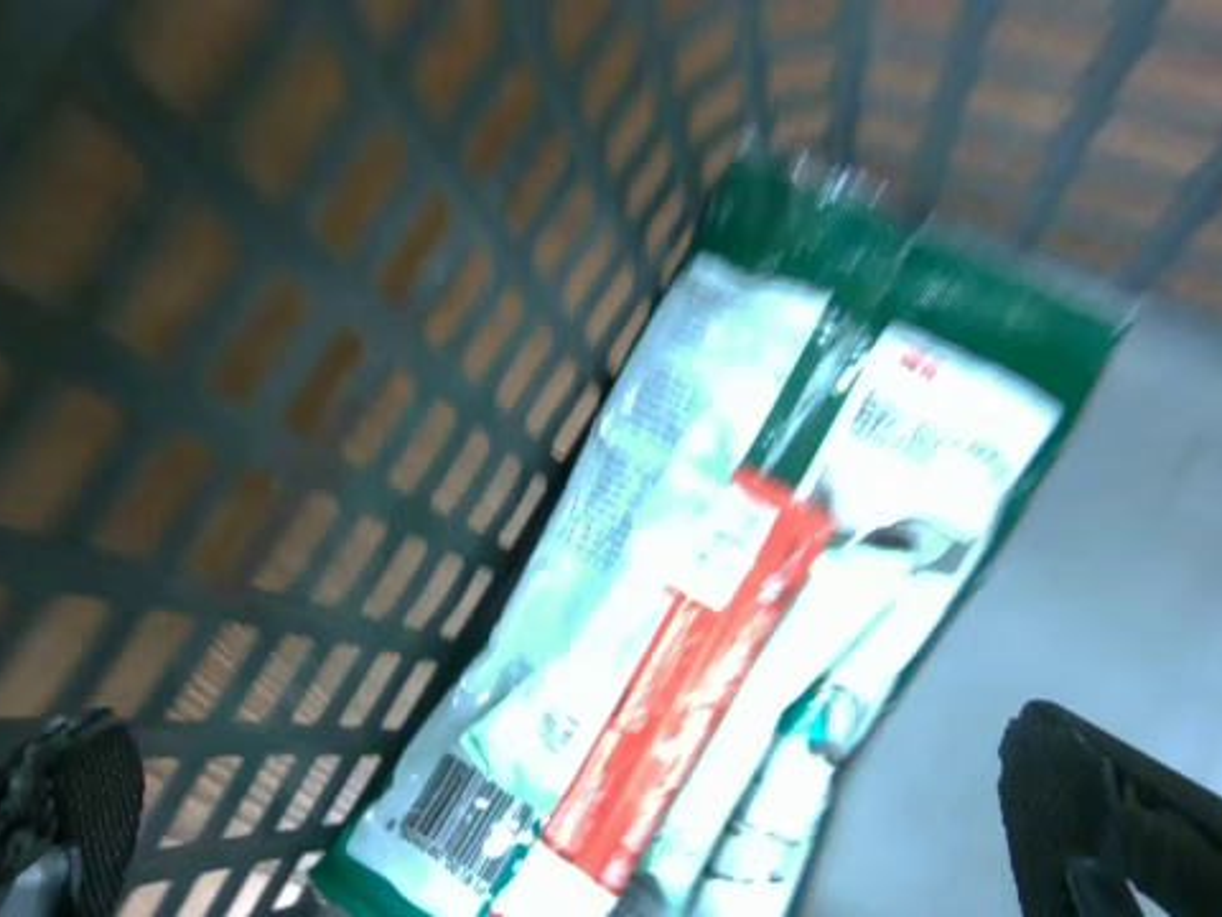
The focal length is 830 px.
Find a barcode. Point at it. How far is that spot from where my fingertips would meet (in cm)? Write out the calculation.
Where the fingertips would meet: pixel (562, 752), depth ≈ 9.5 cm
Barcode: pixel (464, 811), depth ≈ 26.7 cm
Ahead = object depth − fingertip depth = 26.7 − 9.5 = 17.2 cm
Right of the fingertips ≈ -3.4 cm
Down from the fingertips ≈ 8.0 cm
Distance = √(ahead² + right² + down²) = √(17.2² + (-3.4)² + 8.0²) = 19.3 cm
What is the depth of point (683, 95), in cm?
23.7
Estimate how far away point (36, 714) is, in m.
0.152
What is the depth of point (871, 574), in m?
0.242
